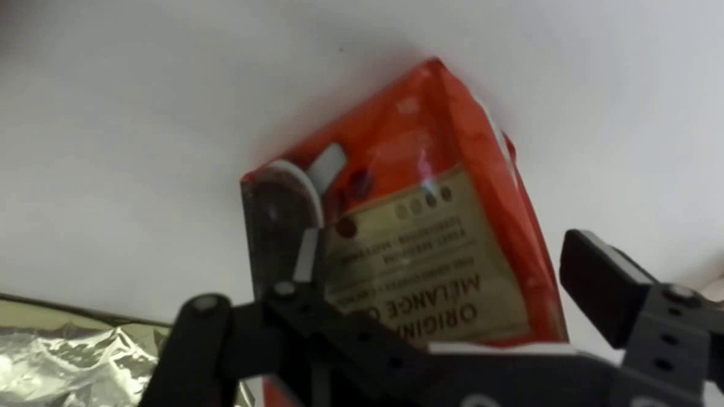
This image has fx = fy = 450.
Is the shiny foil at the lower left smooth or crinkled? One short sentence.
The foil is crinkled.
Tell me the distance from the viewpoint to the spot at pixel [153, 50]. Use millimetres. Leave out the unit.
162
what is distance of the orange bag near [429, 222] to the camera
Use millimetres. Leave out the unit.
157
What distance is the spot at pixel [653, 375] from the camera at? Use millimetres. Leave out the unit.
82
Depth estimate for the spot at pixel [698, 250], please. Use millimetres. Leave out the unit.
287
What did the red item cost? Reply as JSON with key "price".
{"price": "can't tell from the photo"}
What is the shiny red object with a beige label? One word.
Bag
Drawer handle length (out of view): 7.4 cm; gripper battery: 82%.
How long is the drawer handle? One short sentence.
The drawer handle is 7.4 cm long.
